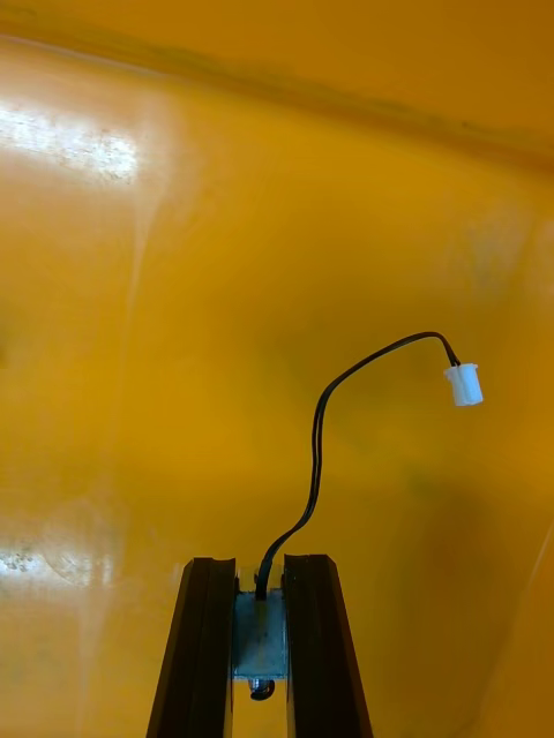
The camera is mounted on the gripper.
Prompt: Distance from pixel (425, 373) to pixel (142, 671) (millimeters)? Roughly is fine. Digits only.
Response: 139

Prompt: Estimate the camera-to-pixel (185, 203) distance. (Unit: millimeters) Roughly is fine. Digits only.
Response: 119

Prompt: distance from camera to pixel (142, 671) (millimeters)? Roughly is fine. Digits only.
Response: 154

